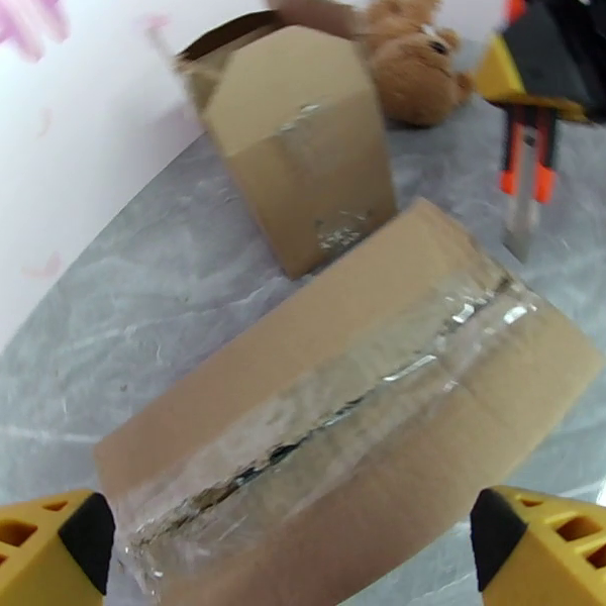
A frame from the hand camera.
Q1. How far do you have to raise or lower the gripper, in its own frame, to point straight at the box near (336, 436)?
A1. 1.7 inches down

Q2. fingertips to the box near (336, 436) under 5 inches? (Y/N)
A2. Y

